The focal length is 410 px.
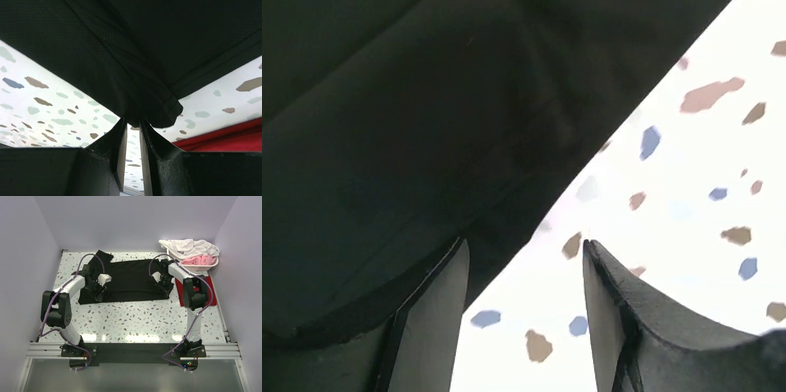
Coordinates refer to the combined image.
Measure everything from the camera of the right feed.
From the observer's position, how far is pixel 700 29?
15.7 cm

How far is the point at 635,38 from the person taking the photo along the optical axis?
155 mm

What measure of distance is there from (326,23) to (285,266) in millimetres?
107

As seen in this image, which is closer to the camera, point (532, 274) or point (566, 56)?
point (566, 56)

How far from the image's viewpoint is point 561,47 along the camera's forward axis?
0.15m

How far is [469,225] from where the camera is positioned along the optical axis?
0.602ft

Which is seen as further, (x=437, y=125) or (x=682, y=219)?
(x=682, y=219)

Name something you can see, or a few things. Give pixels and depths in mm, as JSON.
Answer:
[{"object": "black t-shirt", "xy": [361, 82], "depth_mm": 153}]

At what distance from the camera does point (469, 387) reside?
23.3 centimetres

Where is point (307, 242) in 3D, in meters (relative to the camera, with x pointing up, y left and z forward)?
(-0.020, 0.093, 0.180)

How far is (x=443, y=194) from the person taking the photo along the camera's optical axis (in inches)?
6.92

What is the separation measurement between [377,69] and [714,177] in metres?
0.16

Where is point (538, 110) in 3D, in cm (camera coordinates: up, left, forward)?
(3.5, -0.6, 16.3)

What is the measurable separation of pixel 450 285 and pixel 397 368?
4.1cm

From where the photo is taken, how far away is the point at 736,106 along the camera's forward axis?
176 mm

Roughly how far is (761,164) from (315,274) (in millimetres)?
214

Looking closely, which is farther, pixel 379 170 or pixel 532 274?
pixel 532 274

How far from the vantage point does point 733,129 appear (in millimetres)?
181
